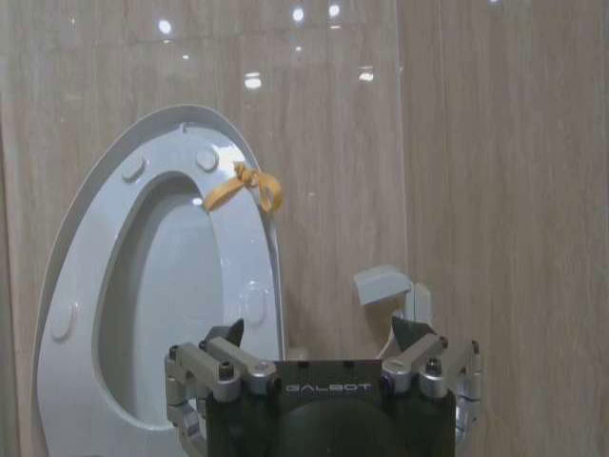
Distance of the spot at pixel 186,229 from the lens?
Roughly 53.8 cm
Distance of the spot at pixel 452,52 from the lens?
Roughly 61.3 cm
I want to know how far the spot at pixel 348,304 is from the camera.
Roughly 76.7 cm
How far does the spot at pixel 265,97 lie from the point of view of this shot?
Roughly 81.1 cm
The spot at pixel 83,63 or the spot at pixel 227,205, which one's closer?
The spot at pixel 227,205
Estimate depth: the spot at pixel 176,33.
Roughly 82.8 cm
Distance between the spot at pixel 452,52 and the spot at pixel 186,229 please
Roughly 57.4 cm
